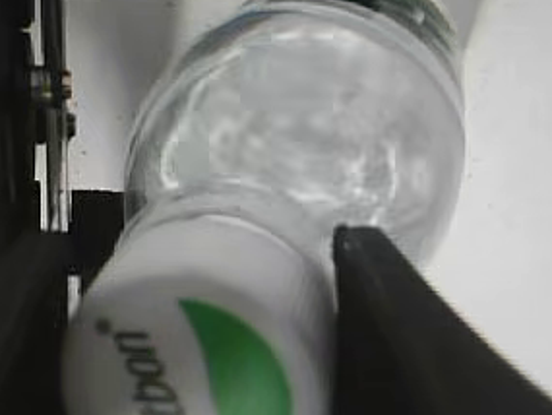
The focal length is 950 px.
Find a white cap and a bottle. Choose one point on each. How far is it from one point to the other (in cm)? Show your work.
White cap: at (198, 355), depth: about 10.3 cm
Bottle: at (310, 121), depth: about 16.4 cm
Gap across the image: about 3.0 cm
Depth gap = 16.4 - 10.3 = 6.1 cm
Straight-line distance = sqrt(gap across the image^2 + depth gap^2) = sqrt(3.0^2 + 6.1^2) = 6.8 cm
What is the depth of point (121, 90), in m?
0.29
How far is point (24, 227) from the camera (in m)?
0.20
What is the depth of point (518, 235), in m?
0.27
